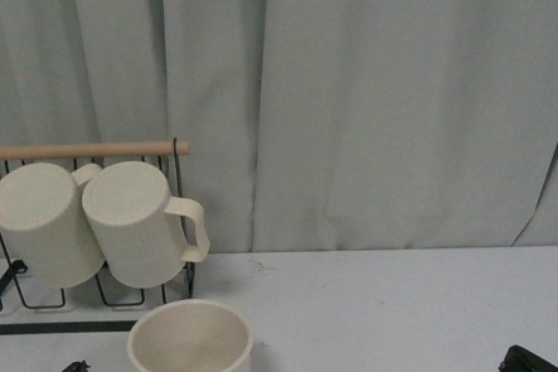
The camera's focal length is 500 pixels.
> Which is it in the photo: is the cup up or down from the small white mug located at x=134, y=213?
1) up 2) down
2
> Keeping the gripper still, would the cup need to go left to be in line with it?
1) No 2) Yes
1
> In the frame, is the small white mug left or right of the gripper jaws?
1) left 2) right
1
